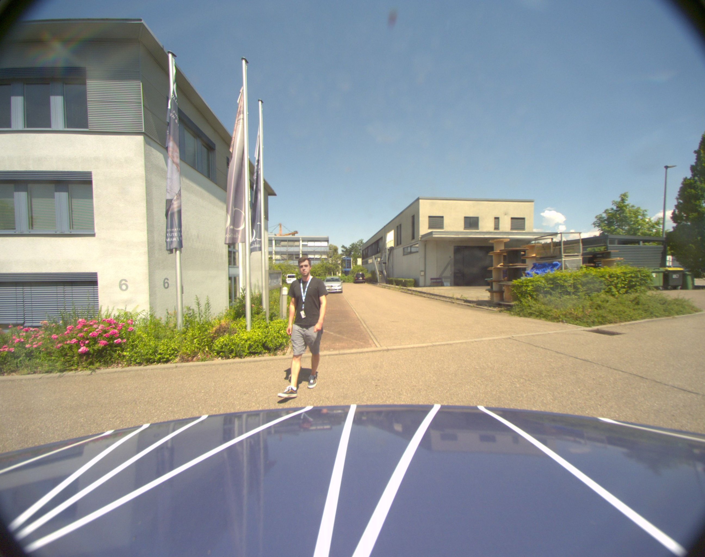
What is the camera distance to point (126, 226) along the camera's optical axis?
791 cm

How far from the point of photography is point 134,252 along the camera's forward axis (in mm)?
7978

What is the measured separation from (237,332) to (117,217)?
5971 millimetres

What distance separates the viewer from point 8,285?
787cm

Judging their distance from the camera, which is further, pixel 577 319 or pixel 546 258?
pixel 546 258

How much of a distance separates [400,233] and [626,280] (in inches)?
980

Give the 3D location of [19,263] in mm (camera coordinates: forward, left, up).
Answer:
(7846, 10589, 557)

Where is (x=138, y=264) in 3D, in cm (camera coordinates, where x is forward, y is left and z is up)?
(800, 697, 55)

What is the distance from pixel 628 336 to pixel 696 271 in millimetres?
17880

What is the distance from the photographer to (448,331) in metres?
6.96

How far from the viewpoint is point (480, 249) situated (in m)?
26.1

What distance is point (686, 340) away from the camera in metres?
5.42

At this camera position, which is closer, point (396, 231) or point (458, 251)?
point (458, 251)

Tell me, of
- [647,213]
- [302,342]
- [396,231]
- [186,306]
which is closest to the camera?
[302,342]

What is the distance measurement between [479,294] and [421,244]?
9.55 m

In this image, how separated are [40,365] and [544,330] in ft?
36.8

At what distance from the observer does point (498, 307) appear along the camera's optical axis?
9.89 metres

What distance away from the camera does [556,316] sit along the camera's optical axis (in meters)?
7.10

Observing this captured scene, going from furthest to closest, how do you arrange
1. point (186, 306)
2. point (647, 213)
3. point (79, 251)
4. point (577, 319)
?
point (647, 213) → point (186, 306) → point (79, 251) → point (577, 319)

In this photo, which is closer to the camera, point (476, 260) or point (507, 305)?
point (507, 305)

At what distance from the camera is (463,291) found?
63.9 ft

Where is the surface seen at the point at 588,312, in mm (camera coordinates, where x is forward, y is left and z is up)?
(6742, -6377, -837)

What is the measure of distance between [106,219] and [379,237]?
135 ft
